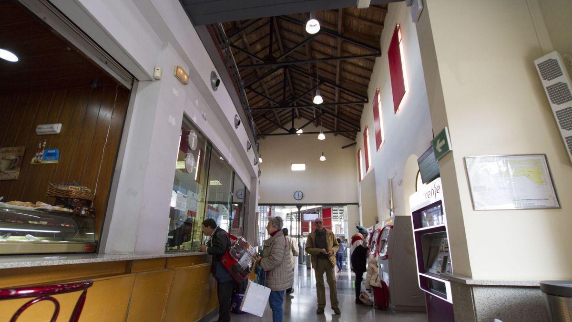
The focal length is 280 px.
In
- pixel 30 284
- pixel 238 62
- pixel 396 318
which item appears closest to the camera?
pixel 30 284

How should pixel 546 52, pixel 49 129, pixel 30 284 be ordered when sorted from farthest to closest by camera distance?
pixel 49 129 > pixel 546 52 > pixel 30 284

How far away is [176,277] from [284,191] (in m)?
12.8

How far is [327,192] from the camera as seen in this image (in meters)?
15.3

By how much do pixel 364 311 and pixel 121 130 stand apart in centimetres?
457

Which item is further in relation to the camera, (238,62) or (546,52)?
(238,62)

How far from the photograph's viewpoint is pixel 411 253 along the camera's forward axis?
4.83 meters

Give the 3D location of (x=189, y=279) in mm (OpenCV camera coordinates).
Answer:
(-1115, 1371, 3191)

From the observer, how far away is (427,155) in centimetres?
371

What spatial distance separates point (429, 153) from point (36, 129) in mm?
4966

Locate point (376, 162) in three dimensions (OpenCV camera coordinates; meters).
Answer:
(3.33, 0.05, 10.12)

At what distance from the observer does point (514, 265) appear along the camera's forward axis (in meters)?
2.15

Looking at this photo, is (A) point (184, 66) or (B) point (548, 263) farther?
(A) point (184, 66)

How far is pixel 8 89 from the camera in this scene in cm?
367

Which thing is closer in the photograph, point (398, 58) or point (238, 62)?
point (398, 58)

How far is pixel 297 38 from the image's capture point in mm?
10336

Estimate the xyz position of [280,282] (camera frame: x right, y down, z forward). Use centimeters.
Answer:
(-6, 138, 313)

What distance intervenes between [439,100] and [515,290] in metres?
1.66

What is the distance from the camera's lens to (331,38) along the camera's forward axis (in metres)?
9.58

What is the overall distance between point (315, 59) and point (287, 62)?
100 centimetres

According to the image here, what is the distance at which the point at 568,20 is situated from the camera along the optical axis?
243 cm

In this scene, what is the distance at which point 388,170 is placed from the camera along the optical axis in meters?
8.44

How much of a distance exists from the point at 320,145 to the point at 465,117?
13.7 metres
